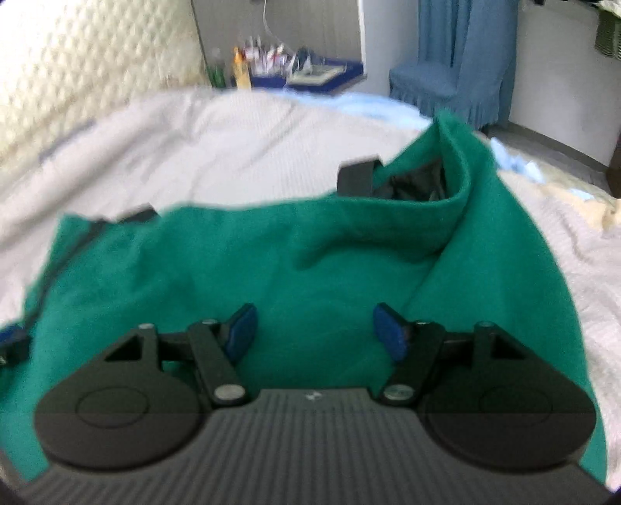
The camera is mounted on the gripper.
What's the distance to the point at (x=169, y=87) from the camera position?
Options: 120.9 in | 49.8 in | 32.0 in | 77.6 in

32.0 in

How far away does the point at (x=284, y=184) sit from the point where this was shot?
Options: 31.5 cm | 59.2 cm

31.5 cm

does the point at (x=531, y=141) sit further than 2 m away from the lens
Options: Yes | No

No

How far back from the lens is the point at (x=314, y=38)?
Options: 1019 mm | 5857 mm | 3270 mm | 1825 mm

1019 mm

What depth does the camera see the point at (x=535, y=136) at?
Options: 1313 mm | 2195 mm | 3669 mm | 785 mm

1313 mm

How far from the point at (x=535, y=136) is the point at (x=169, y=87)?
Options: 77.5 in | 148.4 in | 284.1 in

77.5 in

